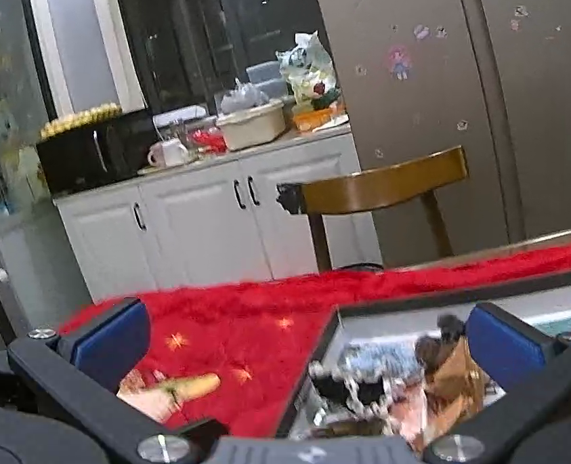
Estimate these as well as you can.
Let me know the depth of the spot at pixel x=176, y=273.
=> Estimated at 7.0ft.
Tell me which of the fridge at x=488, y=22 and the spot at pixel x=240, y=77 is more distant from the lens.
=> The spot at pixel x=240, y=77, I'd say.
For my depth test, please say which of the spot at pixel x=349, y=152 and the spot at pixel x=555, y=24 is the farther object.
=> The more distant is the spot at pixel x=349, y=152.
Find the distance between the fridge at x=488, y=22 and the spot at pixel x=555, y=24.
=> Around 0.7ft.
